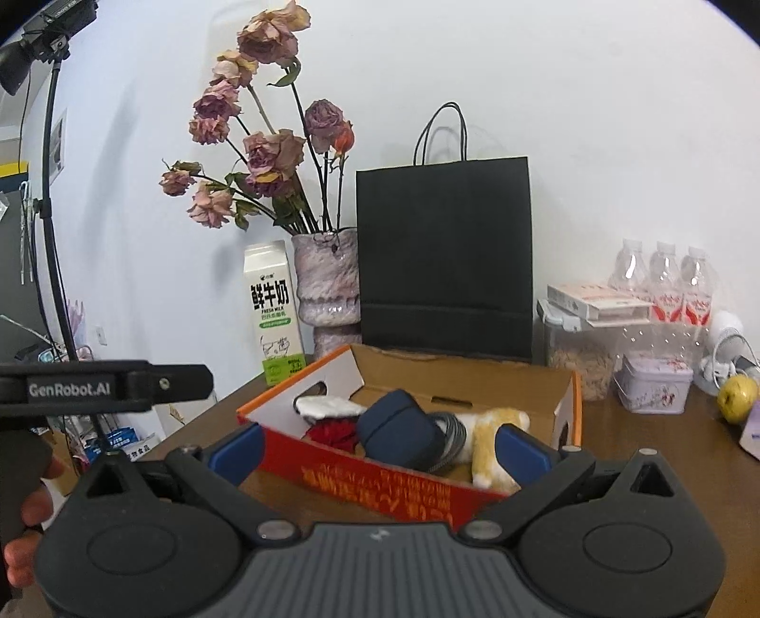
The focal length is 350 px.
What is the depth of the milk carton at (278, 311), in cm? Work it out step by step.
Actual size ≈ 7.2 cm
Opposite edges: (252, 317), (296, 308)
Size in the image = √((296 − 252)² + (317 − 308)²) = 45 px
Distance from the camera = focal length × actual size / size in the image = 350 × 7.2 / 45 = 56.0 cm
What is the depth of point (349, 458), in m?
0.277
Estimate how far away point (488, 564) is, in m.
0.046
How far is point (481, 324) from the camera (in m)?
0.461
